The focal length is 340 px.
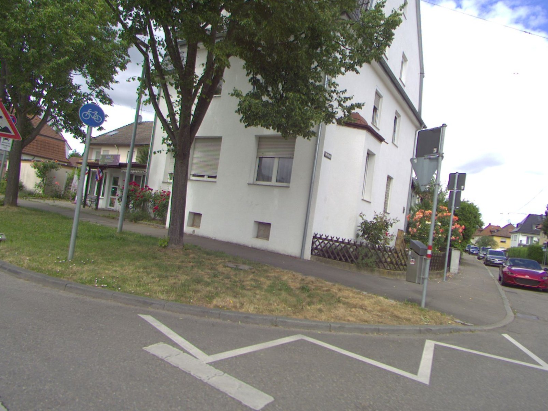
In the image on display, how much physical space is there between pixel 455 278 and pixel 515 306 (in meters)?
3.77

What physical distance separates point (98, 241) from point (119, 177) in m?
12.8

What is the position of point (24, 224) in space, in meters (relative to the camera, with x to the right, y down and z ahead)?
(-7.87, 0.59, 11.25)

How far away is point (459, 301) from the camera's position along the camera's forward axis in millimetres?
8253

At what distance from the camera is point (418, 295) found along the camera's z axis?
7993 mm

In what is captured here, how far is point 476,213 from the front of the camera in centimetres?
2298

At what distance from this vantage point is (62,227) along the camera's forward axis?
36.8 ft

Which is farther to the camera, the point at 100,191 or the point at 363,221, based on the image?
the point at 100,191

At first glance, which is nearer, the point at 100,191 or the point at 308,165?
the point at 308,165

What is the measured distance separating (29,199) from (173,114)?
1871 centimetres

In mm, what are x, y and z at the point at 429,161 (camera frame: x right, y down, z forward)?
(3366, -915, 7123)

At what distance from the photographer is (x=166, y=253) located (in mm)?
8387

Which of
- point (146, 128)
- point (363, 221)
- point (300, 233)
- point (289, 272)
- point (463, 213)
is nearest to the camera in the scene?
point (289, 272)

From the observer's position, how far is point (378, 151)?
12.5 meters

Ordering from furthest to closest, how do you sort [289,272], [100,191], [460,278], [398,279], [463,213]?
1. [463,213]
2. [100,191]
3. [460,278]
4. [398,279]
5. [289,272]

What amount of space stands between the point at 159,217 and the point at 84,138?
6068 mm

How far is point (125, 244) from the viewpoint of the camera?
912cm

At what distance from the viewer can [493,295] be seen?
992 cm

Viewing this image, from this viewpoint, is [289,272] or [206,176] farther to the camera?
[206,176]

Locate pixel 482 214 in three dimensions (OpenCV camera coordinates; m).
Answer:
(15.18, 0.66, 23.66)

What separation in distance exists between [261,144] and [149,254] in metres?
5.98

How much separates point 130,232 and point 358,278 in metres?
8.01

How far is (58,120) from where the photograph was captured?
18373 millimetres
